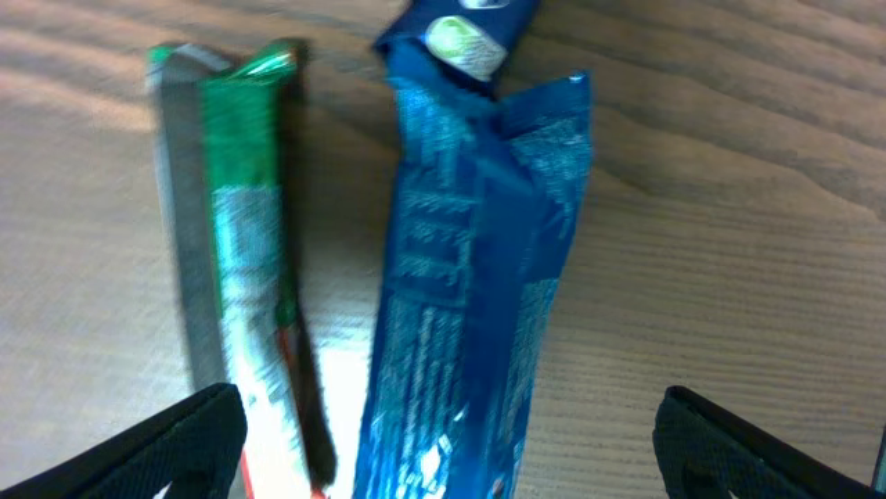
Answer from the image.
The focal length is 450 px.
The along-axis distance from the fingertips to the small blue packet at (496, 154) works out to 2.7 centimeters.
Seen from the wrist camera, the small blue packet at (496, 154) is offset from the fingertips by 1.2 centimeters to the right.
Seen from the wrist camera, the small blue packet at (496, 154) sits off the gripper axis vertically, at 4.8 centimeters up.
